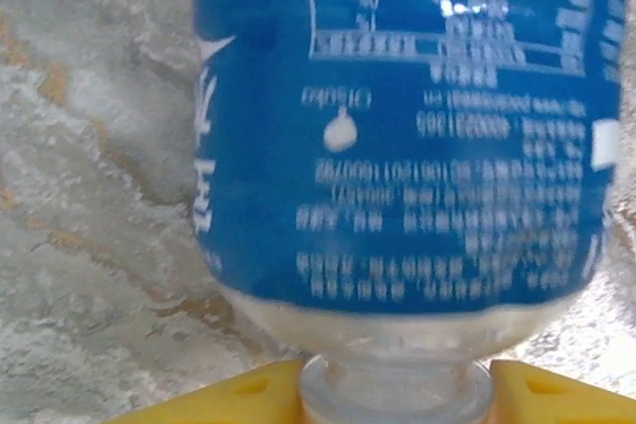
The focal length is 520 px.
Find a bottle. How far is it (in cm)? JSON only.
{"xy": [409, 93], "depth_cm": 5.4}
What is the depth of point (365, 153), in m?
0.06
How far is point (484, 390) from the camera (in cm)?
8.0
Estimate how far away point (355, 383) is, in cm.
7.4
